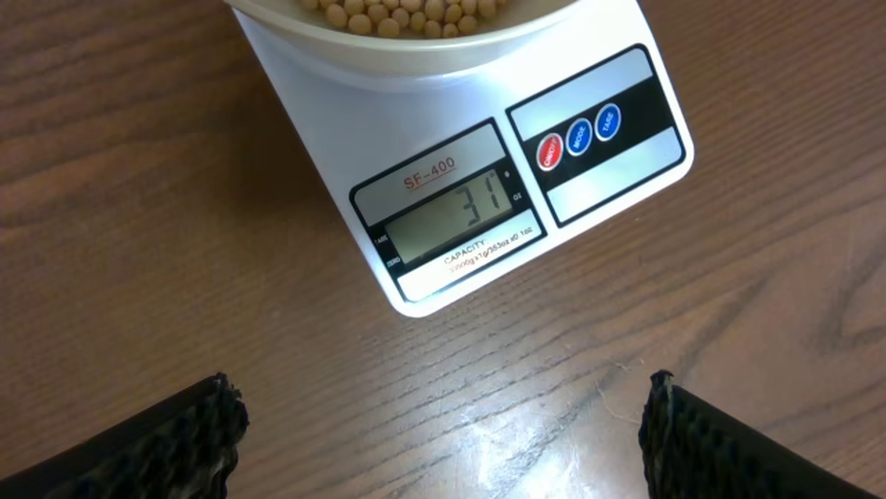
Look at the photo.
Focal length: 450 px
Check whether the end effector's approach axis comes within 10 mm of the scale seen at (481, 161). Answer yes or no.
No
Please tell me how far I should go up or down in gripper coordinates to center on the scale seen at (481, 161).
Up: 22 mm
